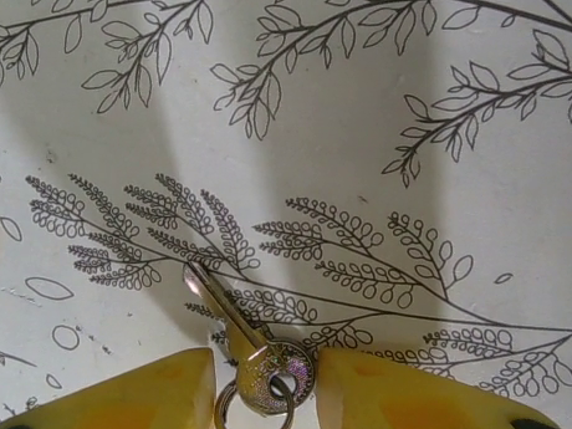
Depth reading at the spot at 571,136, in millimetres? Roughly is fine. 78 millimeters.
Estimate how far from the lens the spot at 213,105 is. Answer in millimetres. Roughly is fine. 87 millimeters, roughly.
What's the spatial distance between the spot at 450,97 and the spot at 571,136, in millimetres? Roughly is fine. My estimate is 20 millimeters.
Can you tell how far the spot at 233,356 is from the camera, in millimetres? Roughly is fine. Estimated at 97 millimeters.
Can you tell how far the spot at 509,86 is from the camera, in millimetres? Roughly is fine. I'd say 78 millimeters.
What's the range from the camera to the spot at 332,126, in millimetres? Roughly is fine. Looks like 84 millimeters.
Compute the depth of the spot at 450,97 in camera coordinates. Answer in millimetres. Roughly is fine. Roughly 80 millimeters.
Estimate depth: the spot at 139,18. Answer in millimetres. Roughly is fine. Roughly 86 millimeters.
